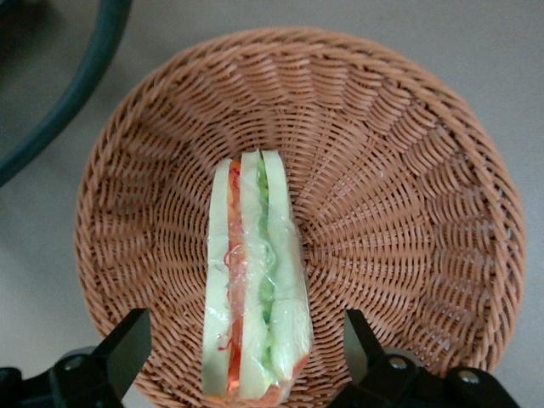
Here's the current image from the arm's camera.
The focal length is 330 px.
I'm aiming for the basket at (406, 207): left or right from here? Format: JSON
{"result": "right"}

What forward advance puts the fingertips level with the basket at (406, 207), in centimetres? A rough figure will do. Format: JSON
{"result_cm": 8}

